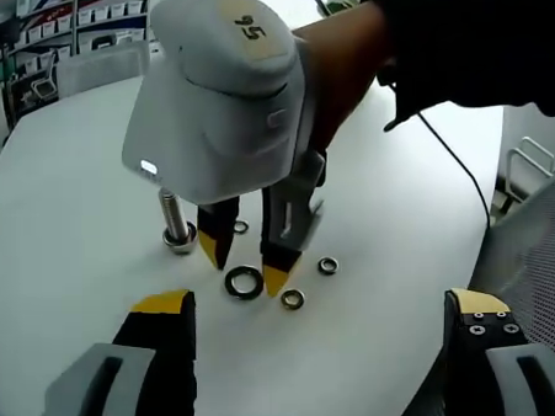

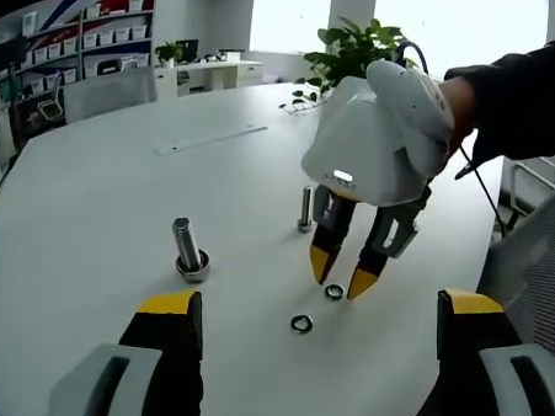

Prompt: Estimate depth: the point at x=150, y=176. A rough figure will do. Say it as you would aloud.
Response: forty-three centimetres

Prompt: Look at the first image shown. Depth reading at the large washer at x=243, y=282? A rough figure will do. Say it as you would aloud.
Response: twenty-two centimetres

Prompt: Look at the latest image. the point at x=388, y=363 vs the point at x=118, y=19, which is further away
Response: the point at x=118, y=19

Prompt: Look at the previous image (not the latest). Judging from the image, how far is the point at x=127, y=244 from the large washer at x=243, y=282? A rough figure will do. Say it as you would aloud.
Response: thirteen centimetres

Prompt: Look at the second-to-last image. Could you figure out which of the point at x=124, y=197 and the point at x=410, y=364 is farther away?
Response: the point at x=124, y=197

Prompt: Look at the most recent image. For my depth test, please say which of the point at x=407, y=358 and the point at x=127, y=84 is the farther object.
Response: the point at x=127, y=84

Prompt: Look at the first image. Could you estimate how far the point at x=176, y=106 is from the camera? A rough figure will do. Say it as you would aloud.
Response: seven centimetres

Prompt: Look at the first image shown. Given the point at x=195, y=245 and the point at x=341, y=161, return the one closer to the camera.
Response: the point at x=195, y=245

